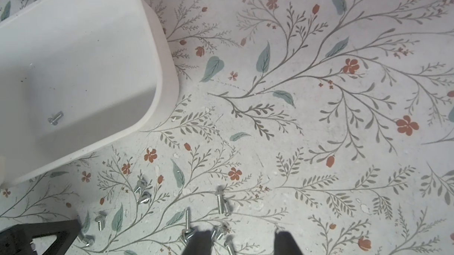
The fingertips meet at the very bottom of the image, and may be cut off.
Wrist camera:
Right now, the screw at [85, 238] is 31.1 cm from the gripper tips.
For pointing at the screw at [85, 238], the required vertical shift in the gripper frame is down.
